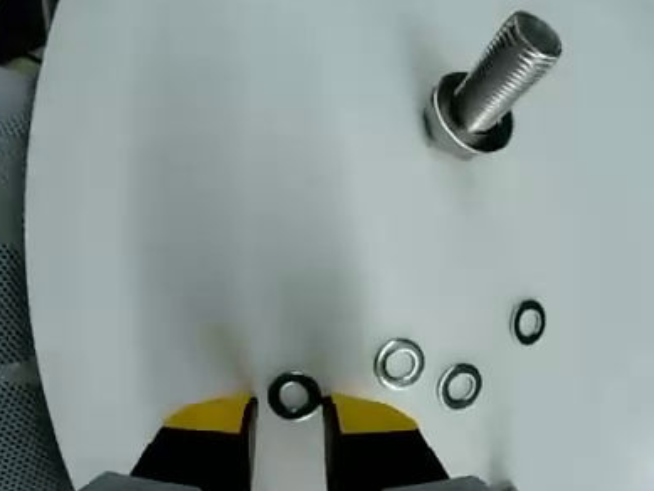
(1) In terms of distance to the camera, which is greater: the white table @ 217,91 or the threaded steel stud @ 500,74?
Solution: white table
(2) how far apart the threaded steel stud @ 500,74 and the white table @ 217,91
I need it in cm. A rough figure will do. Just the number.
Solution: 11
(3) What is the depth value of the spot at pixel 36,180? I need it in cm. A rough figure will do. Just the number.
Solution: 13
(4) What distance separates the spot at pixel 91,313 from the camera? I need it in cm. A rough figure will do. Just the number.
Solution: 12
